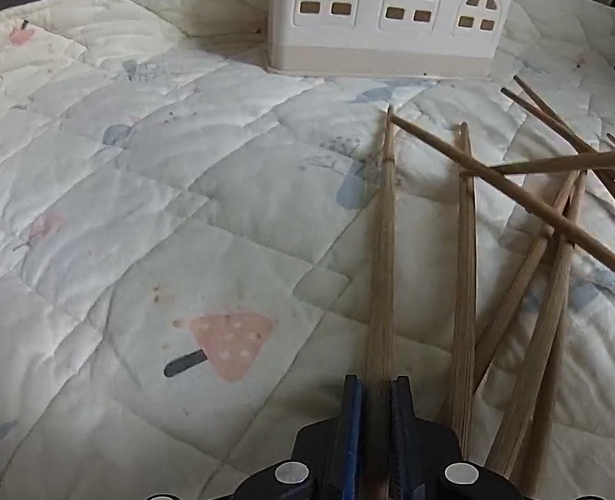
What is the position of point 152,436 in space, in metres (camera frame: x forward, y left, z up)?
(0.112, 0.048, -0.053)

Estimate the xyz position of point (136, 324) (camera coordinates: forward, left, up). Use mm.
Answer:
(139, 60, -25)

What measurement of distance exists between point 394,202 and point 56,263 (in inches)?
5.97

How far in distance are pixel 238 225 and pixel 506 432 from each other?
12.8cm

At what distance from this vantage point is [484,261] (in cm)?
16.8

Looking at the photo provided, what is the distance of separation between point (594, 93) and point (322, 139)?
13.09 inches

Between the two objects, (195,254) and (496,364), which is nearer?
(496,364)

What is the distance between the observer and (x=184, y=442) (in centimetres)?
11.1

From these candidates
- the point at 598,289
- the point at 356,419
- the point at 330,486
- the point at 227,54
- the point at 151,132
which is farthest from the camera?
the point at 227,54

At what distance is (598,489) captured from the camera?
96mm

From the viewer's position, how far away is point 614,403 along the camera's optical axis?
11.8 cm

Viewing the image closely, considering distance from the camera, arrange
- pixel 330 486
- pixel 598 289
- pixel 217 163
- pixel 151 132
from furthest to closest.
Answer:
pixel 151 132, pixel 217 163, pixel 598 289, pixel 330 486

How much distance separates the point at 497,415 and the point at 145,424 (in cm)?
11.0

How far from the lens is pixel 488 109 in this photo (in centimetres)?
28.2

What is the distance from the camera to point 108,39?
0.317 metres

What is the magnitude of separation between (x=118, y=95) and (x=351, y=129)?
0.171 metres

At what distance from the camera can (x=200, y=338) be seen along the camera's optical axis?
13.6 centimetres

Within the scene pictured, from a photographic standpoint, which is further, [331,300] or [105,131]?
[105,131]

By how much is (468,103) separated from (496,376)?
220 millimetres

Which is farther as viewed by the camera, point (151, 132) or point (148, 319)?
point (151, 132)

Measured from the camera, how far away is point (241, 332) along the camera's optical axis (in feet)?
0.457

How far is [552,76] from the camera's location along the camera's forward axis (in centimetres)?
36.9

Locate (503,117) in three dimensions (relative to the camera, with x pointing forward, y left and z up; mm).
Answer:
(274, -137, 98)
